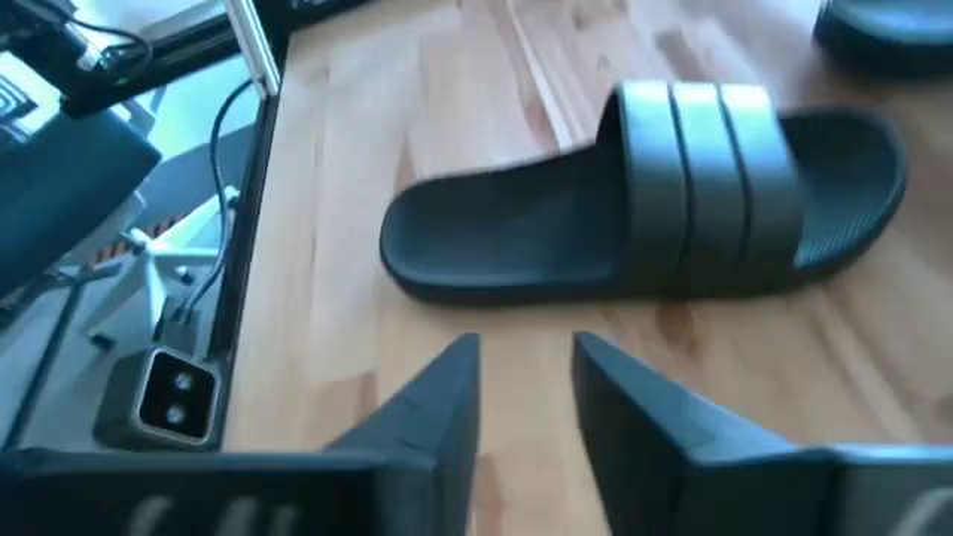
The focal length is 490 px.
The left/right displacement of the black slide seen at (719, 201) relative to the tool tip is 8.4 cm to the right.
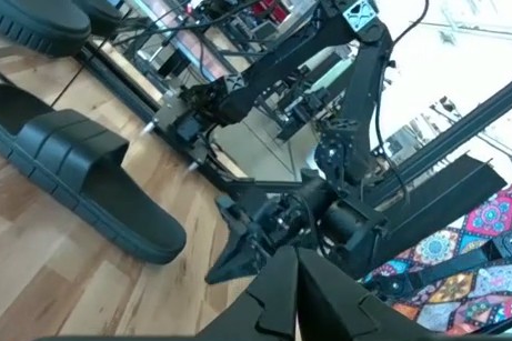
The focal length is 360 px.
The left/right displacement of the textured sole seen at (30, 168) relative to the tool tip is 25.1 cm to the left.
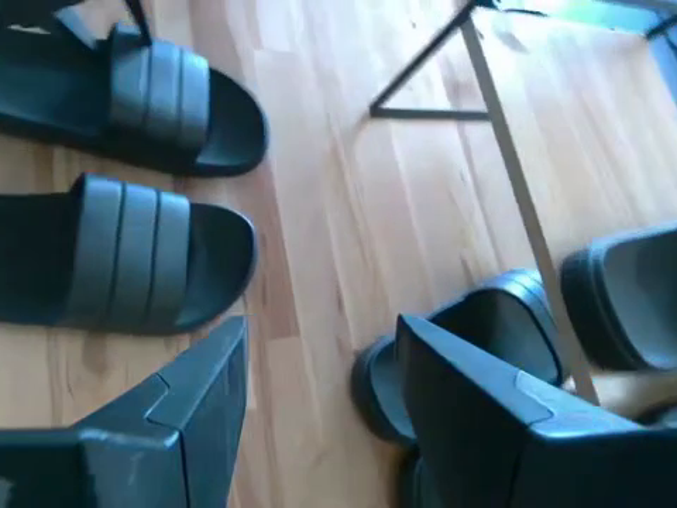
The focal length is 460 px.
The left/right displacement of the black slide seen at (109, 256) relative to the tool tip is 11.7 cm to the left.
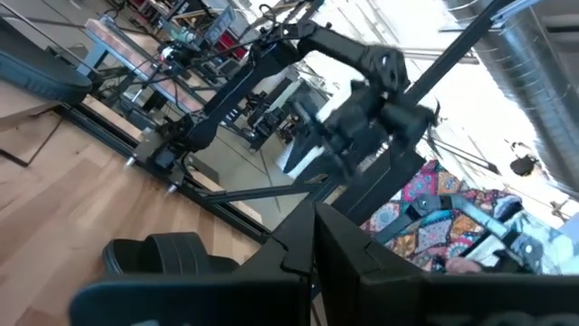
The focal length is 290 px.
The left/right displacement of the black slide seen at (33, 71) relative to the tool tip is 28.3 cm to the left.
